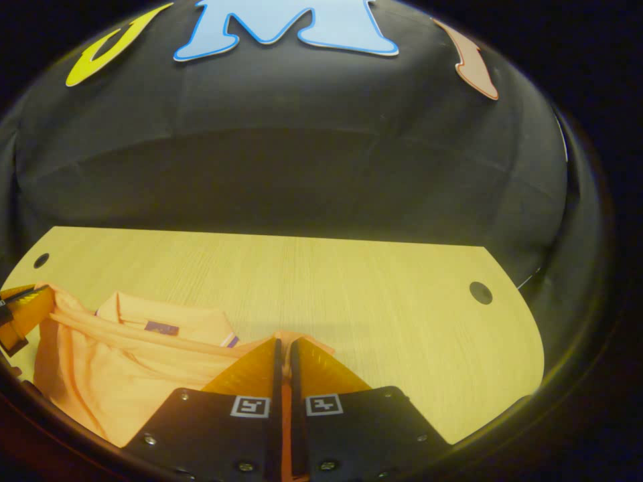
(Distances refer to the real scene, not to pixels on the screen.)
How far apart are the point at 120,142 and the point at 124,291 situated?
280 millimetres

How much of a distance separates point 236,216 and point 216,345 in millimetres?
219

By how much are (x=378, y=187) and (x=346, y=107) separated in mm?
143

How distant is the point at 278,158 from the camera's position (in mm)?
269

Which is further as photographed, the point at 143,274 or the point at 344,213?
the point at 344,213

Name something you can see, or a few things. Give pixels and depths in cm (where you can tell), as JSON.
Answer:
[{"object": "collar", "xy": [169, 322], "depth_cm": 16.2}, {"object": "table", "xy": [378, 314], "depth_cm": 21.7}, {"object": "shirt", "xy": [123, 381]}, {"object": "black cloth wall", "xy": [284, 175], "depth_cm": 28.4}]

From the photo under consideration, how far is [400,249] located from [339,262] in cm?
11.7

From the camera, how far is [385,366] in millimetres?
162

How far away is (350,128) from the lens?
10.13 inches

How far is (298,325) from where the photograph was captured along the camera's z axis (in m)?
0.194

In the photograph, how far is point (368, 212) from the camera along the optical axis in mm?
335

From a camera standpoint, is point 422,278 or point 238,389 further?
point 422,278

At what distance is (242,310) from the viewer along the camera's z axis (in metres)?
0.197

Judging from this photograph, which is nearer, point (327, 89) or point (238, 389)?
point (238, 389)

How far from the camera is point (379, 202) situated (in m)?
0.327

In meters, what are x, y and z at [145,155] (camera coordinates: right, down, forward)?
(-0.265, -0.158, 0.222)

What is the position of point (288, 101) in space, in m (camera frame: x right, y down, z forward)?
(-0.033, -0.210, 0.224)

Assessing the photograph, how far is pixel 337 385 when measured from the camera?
3.11 inches
